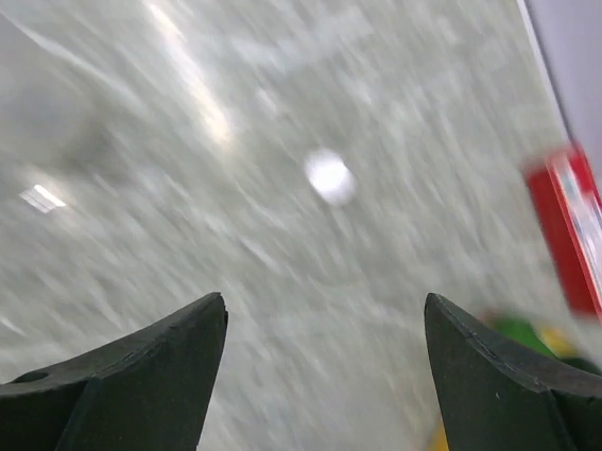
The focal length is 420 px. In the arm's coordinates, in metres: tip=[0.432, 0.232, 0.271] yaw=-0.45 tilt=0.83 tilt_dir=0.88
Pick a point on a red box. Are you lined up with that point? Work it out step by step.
Red box: at (567, 201)
Spot straight below the gripper: (268, 252)
Gap right in the image ≈ 0.298 m
Gap up in the image ≈ 0.051 m
Image right, in the arm's axes = (cos(yaw), sin(yaw)) = (cos(-0.45), sin(-0.45)) = (0.900, -0.435)
Image up, in the arm's axes = (-sin(yaw), cos(yaw)) = (0.435, 0.900)
Move = gap right * image right + gap up * image up = 0.298 * (0.900, -0.435) + 0.051 * (0.435, 0.900) = (0.290, -0.084) m
Target = tip + move = (0.432, 0.232) + (0.290, -0.084) = (0.722, 0.148) m
Distance to move = sqrt(0.290^2 + (-0.084)^2) = 0.302 m
Lined up (within 0.02 m)? 0.302 >= 0.02, so no
